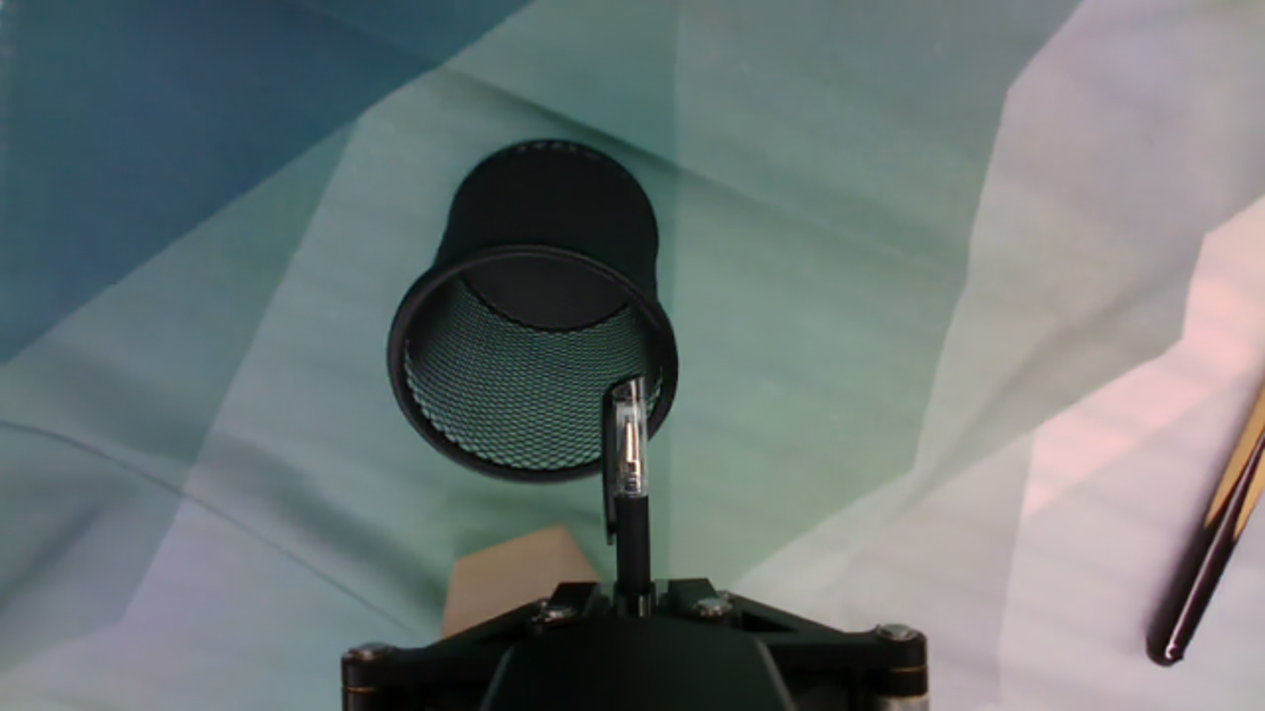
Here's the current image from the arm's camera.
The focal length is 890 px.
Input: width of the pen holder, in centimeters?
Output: 8.3 centimetres
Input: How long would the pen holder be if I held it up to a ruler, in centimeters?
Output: 12.2 centimetres
